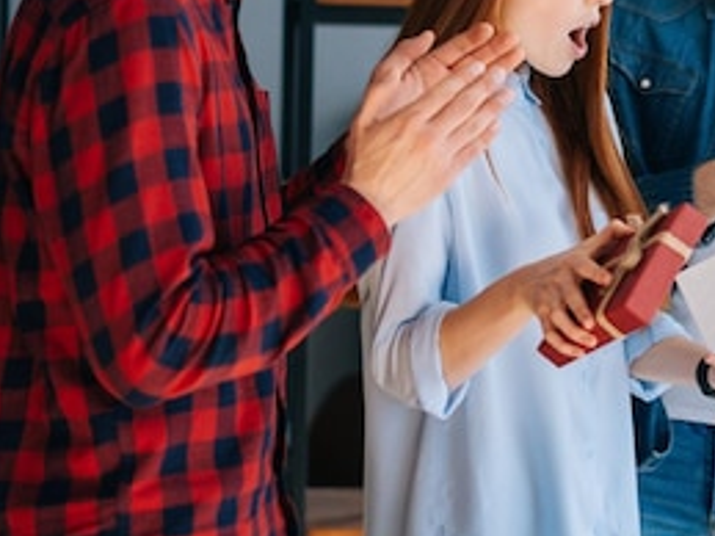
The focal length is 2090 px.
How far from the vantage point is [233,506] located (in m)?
1.75

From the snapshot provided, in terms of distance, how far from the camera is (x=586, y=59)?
229 cm

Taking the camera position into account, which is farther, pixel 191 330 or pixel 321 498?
pixel 321 498

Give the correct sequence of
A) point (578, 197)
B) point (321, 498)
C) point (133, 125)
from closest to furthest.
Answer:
point (133, 125) < point (578, 197) < point (321, 498)

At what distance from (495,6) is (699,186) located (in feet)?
1.26

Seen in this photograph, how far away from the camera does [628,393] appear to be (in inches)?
89.0

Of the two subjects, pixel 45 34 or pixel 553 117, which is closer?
pixel 45 34

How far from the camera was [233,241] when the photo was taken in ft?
5.67

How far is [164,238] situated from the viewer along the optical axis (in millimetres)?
1600

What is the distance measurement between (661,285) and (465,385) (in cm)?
26

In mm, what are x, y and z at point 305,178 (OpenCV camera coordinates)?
(-53, -91, 2130)

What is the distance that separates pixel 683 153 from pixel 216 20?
1096mm

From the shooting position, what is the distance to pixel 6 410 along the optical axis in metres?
1.73

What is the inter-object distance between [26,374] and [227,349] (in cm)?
20

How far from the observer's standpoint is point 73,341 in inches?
66.4

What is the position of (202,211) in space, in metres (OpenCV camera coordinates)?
(-0.12, -0.04, 1.63)

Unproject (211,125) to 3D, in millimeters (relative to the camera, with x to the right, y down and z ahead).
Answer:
(-116, -114, 1687)

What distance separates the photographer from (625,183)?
2.28m

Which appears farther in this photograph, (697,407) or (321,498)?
(321,498)

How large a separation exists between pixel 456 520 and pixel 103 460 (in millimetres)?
520

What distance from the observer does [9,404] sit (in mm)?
1728

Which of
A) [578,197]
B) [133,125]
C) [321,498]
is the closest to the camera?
[133,125]

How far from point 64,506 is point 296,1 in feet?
7.28
